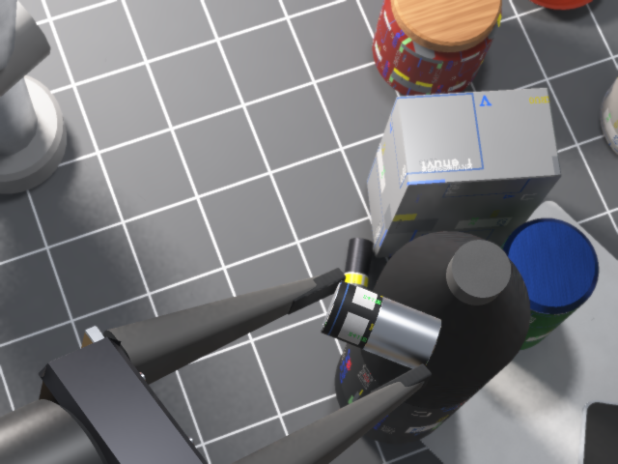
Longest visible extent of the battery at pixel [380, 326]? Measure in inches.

About 2in

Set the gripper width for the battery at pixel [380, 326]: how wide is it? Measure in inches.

About 1in

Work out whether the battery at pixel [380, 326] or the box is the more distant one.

The box

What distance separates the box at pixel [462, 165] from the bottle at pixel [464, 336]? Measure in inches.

About 7in

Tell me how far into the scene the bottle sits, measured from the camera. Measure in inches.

About 27in

